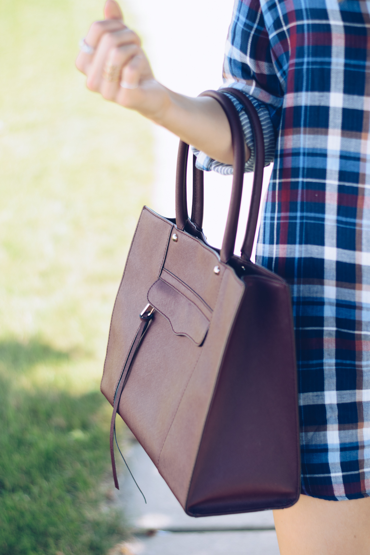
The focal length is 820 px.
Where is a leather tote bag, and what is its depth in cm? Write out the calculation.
Location: (207, 352)
Edge pixels: (207, 92), (221, 512)
Size in pixels = sqrt((221 - 207)^2 + (512 - 92)^2) = 420 px
Physical size ≈ 44.4 cm
Distance = focal length * physical size / size in pixels = 820 * 44.4 / 420 = 86.7 cm
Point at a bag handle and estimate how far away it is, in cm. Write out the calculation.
Location: (235, 176)
Edge pixels: (224, 261), (235, 89)
Size in pixels = sqrt((235 - 224)^2 + (261 - 89)^2) = 172 px
Physical size ≈ 18.6 cm
Distance = focal length * physical size / size in pixels = 820 * 18.6 / 172 = 88.7 cm
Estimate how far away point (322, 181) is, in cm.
89.6
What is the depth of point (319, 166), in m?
0.896
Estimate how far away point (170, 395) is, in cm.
91.2
